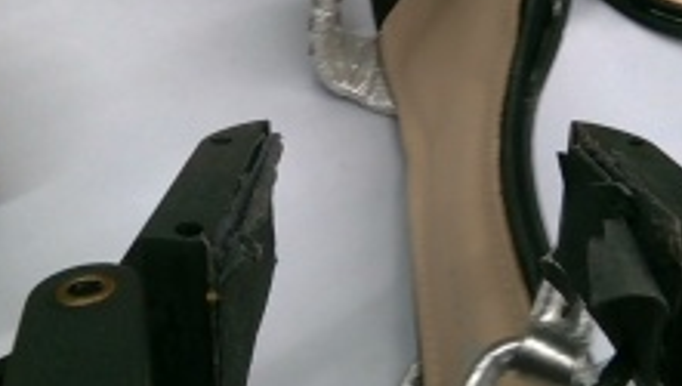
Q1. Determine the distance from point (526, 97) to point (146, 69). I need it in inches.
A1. about 5.1 in

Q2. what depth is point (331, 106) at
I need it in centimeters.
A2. about 23.8 cm

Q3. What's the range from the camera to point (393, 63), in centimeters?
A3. about 23.3 cm

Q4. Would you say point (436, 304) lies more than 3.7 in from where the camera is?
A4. yes

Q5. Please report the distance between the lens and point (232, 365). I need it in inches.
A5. about 3.1 in

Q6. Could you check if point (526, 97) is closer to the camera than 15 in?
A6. yes

